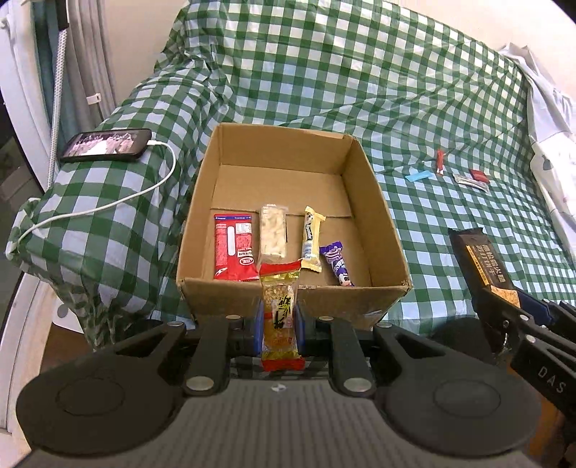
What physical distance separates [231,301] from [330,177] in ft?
1.191

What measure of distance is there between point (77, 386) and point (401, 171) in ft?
2.373

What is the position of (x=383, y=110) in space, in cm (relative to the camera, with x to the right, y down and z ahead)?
(28.1, -35.7, 63.4)

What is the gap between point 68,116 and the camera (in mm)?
565

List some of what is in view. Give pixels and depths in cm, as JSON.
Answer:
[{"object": "open cardboard box", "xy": [374, 202], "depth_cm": 40.5}, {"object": "yellow bar", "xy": [311, 238], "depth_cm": 40.9}, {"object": "gold peanut bar", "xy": [280, 317], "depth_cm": 13.9}, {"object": "pale nougat bar", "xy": [274, 230], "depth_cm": 41.0}, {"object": "phone", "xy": [106, 144], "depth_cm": 33.1}, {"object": "purple candy", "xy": [337, 262], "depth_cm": 38.6}]

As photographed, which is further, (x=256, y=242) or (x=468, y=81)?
(x=468, y=81)

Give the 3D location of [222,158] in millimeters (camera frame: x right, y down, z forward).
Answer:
(-118, -165, 517)

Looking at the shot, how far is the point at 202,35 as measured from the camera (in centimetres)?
54.7

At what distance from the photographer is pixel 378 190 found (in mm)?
393

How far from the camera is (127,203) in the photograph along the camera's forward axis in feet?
1.027

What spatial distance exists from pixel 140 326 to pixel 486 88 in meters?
1.120

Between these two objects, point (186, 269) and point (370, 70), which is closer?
point (186, 269)

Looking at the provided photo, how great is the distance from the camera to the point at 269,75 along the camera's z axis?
0.627m

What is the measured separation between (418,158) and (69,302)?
85.3cm

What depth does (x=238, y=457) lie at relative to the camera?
36 mm

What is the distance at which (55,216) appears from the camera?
0.805 feet

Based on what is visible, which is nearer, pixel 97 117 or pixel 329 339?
pixel 329 339

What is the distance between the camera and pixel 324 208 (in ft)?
1.600
